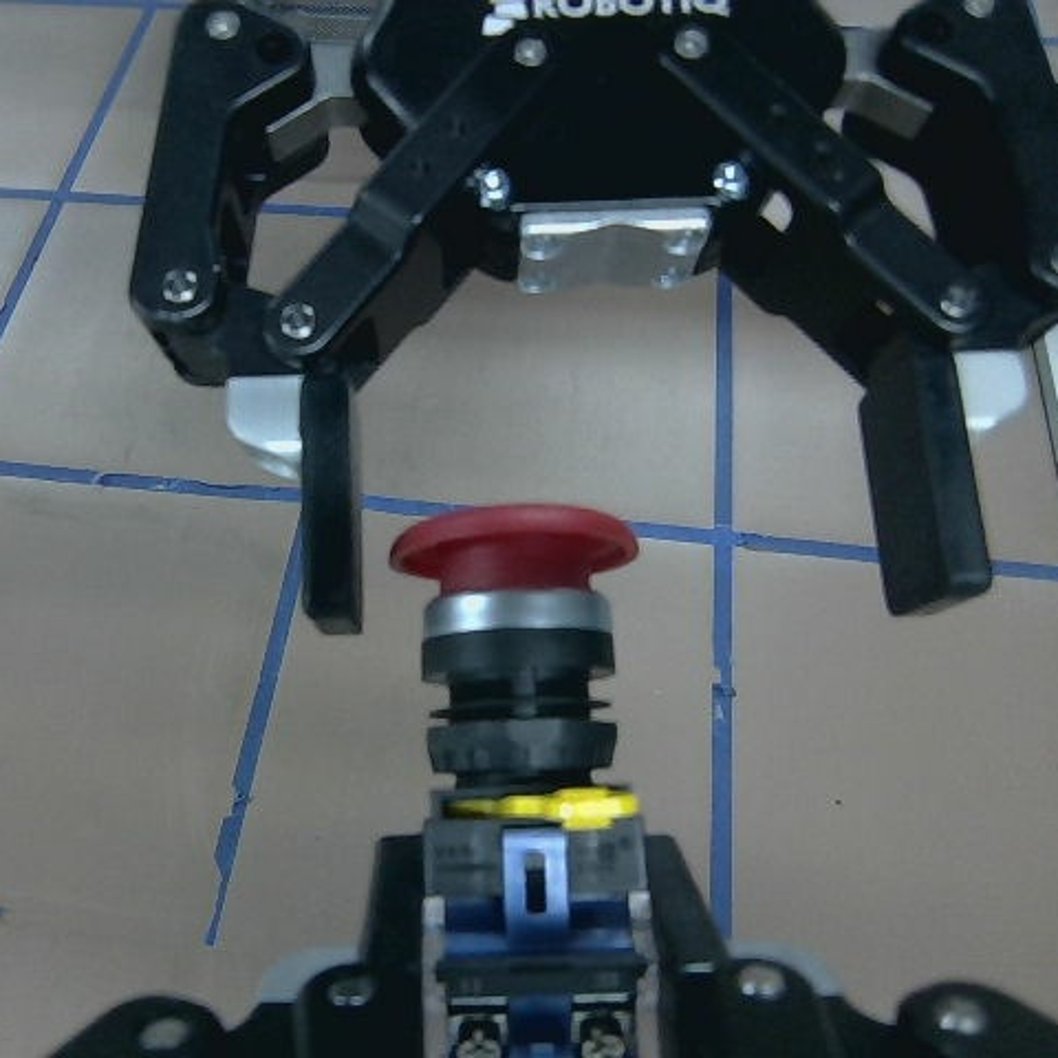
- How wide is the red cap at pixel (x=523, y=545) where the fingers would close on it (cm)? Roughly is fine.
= 1
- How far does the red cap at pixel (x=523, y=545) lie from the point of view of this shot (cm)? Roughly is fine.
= 15
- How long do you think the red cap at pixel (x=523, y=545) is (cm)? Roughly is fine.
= 4
